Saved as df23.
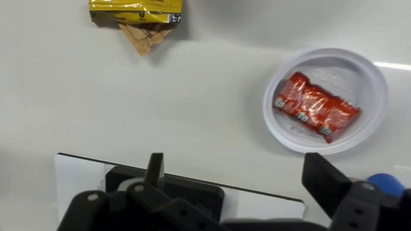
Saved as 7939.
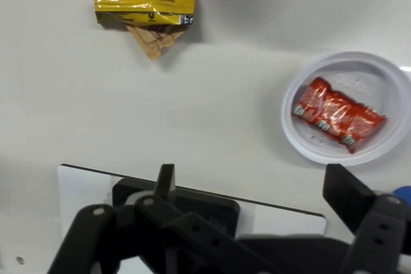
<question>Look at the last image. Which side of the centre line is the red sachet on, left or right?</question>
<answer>Right.</answer>
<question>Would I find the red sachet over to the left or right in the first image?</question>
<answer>Right.</answer>
